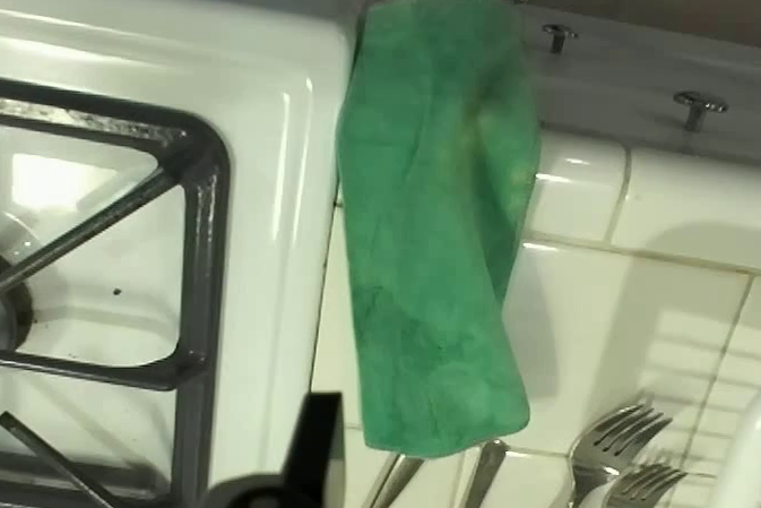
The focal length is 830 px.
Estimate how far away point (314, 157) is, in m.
0.36
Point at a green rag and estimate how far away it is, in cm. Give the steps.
Position in the image: (438, 140)
Opposite edges: (344, 225), (520, 225)
Size in pixels = 520 - 344 = 176 px
Physical size ≈ 7.6 cm
Distance = focal length * physical size / size in pixels = 830 * 7.6 / 176 = 35.8 cm
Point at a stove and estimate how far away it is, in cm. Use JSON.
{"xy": [10, 178], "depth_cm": 38.5}
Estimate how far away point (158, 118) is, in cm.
34.4
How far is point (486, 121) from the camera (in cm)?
33.2
